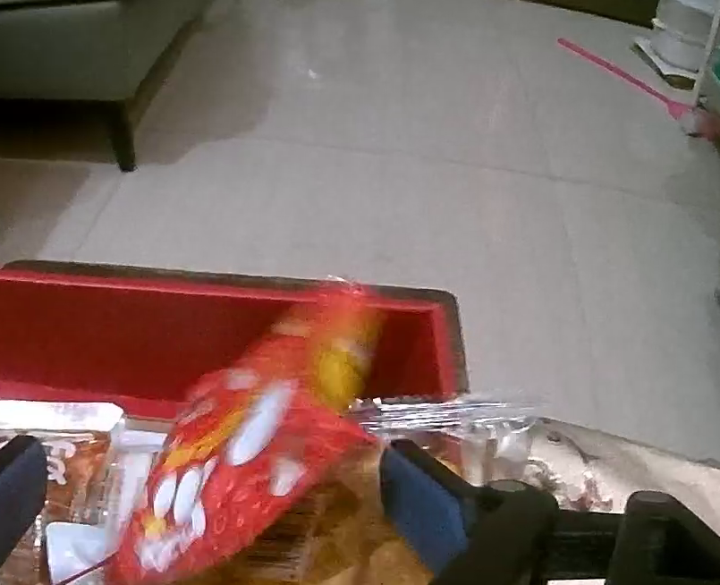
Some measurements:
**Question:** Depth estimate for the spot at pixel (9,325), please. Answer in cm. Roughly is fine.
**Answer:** I'd estimate 24 centimeters.

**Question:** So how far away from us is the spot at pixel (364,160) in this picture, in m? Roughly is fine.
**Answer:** 0.93 meters, roughly.

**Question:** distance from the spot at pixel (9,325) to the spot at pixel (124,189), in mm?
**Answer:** 628 millimeters

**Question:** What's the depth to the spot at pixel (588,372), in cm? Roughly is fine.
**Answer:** Somewhere near 69 centimeters.

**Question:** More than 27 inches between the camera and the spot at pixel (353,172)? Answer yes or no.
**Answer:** Yes.

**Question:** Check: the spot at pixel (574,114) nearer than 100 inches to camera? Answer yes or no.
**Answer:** Yes.

